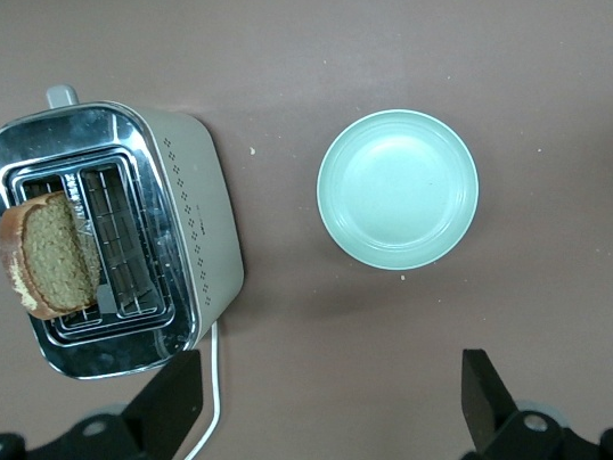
Hit the toaster from its left side, as seen in the image: would it move toward the picture's middle? Return JSON. -> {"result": "yes"}
If the two vertical halves of the frame changed places, would the toaster be found to the right of the centre line? Return JSON. -> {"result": "yes"}
